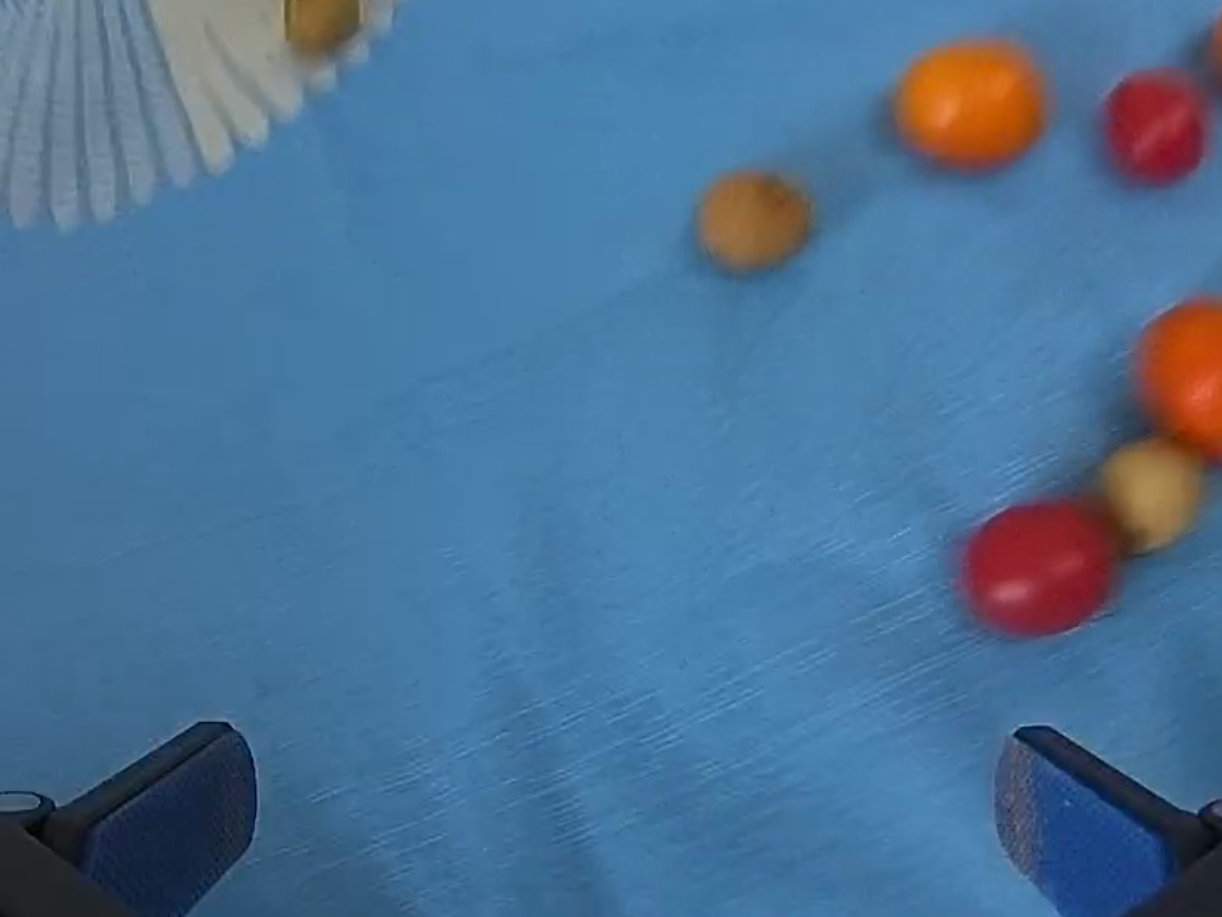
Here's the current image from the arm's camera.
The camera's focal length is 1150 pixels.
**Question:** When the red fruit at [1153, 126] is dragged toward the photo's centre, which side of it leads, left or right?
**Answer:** left

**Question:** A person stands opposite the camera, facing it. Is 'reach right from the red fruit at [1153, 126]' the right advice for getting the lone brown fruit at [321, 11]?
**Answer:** yes

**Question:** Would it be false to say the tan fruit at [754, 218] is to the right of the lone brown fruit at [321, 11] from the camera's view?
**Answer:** no

